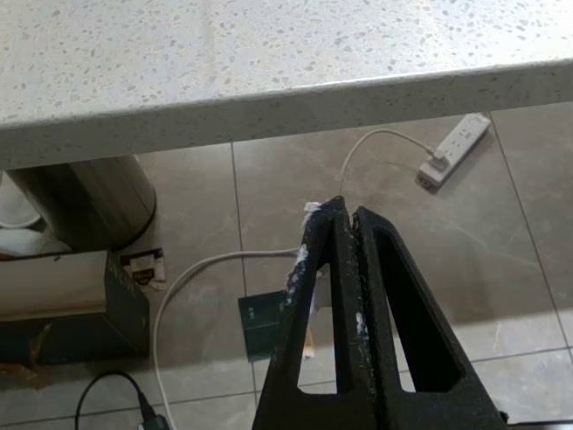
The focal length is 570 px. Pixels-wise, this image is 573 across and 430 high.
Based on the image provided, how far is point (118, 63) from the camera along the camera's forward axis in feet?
1.01

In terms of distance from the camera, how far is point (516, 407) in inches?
39.95

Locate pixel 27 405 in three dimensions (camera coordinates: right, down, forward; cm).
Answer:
(-47.5, 35.1, 103.8)

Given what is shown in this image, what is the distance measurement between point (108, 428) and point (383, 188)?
72.6 cm

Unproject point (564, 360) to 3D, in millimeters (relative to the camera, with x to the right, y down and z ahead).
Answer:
(527, 275, 1051)

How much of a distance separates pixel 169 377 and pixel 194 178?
1.440 ft

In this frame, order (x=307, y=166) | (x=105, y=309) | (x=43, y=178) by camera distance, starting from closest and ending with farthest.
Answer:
(x=105, y=309)
(x=43, y=178)
(x=307, y=166)

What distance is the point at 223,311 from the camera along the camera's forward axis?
111.6 centimetres

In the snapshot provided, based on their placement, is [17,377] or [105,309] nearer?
[105,309]

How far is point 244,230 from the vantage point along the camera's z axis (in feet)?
3.94

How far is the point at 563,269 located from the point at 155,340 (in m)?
0.83

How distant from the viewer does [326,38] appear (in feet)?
1.02

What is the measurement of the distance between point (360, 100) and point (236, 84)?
0.07 meters

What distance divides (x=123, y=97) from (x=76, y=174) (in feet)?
2.51

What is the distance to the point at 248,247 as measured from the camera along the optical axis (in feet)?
3.88

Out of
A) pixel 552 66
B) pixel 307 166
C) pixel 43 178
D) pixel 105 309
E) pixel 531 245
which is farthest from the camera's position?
pixel 307 166

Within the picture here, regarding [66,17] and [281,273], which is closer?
[66,17]

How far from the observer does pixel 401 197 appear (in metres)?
1.23

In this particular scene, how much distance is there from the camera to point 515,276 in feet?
3.72

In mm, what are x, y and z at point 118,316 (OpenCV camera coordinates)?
(-271, 165, 923)

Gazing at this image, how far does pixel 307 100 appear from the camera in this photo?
303 mm

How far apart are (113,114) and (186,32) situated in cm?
6.3

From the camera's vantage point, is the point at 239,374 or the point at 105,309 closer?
the point at 105,309
